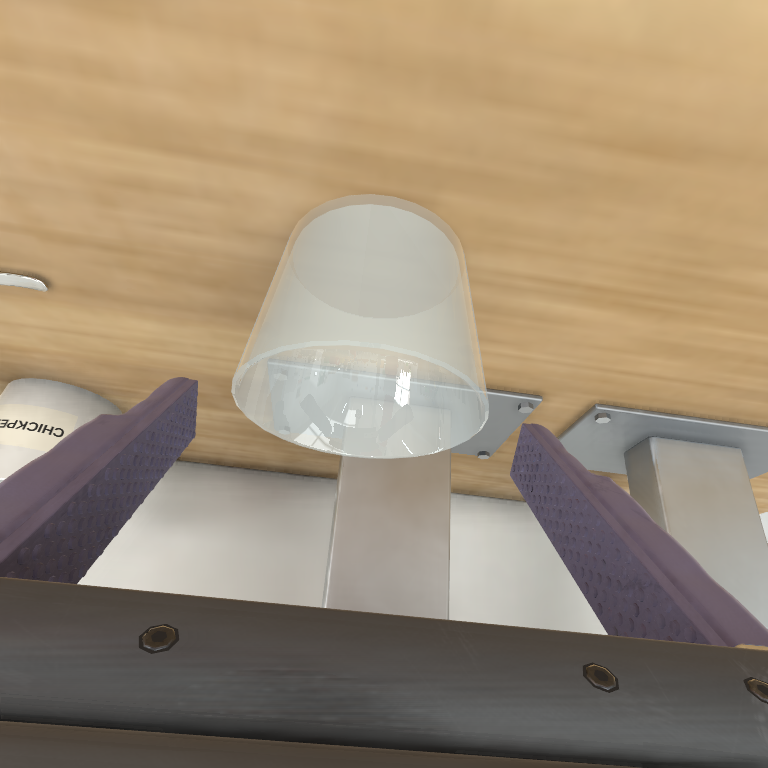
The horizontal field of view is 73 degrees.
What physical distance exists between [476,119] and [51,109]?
0.549ft

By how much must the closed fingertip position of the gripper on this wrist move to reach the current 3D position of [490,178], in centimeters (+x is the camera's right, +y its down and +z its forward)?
(5.4, -10.5, 0.9)

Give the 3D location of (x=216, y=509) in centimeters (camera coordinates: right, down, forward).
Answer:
(-17.7, 13.2, 54.2)

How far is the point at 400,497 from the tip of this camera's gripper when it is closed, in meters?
0.161

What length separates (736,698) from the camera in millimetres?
70

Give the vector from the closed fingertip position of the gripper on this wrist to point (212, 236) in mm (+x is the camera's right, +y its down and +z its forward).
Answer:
(-77, -93, 52)

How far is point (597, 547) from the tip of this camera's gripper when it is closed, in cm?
9.9

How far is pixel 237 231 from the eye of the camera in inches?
10.02

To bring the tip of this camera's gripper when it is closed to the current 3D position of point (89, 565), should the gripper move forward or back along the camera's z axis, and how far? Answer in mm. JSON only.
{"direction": "back", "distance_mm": 83}

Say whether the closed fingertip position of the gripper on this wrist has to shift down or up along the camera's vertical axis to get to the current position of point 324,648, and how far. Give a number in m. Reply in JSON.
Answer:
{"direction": "down", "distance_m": 0.016}

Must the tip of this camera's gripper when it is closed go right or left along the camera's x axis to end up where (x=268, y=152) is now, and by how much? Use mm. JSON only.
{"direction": "left", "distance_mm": 39}

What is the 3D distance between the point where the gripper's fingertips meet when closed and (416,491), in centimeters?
16.5

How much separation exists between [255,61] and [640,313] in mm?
228

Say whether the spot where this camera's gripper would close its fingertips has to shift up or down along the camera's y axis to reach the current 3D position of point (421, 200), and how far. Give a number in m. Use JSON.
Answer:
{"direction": "up", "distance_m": 0.100}

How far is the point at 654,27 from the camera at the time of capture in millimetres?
163

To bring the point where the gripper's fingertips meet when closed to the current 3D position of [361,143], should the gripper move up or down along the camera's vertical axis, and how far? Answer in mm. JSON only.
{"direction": "up", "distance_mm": 115}

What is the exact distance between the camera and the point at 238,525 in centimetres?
53.7

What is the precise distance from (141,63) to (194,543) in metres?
0.450

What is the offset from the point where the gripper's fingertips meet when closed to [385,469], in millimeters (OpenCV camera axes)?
(11, 42, 156)

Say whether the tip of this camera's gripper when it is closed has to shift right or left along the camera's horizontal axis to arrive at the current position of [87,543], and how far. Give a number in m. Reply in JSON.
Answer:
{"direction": "left", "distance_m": 0.061}
